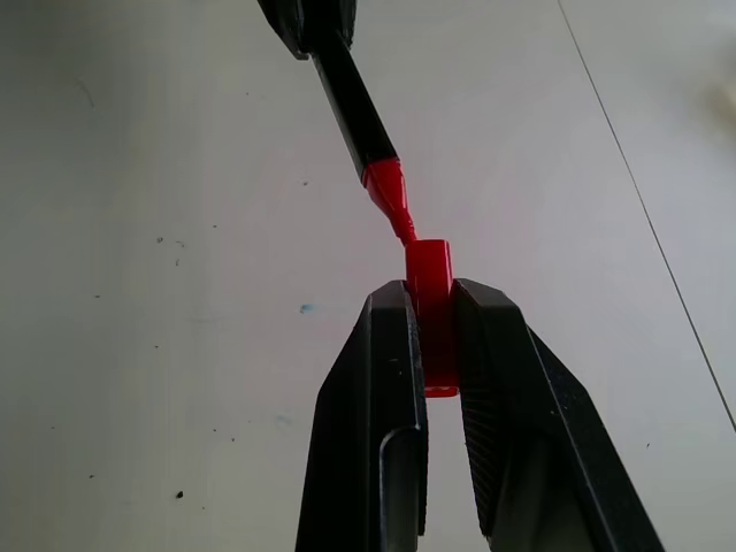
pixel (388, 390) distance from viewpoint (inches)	2.5
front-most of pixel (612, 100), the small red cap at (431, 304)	small red cap at (431, 304)
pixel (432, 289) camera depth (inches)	3.8
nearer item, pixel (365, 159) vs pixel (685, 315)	pixel (365, 159)
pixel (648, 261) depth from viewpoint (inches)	9.1
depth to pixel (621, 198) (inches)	9.7
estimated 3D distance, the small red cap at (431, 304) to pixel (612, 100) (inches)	10.7
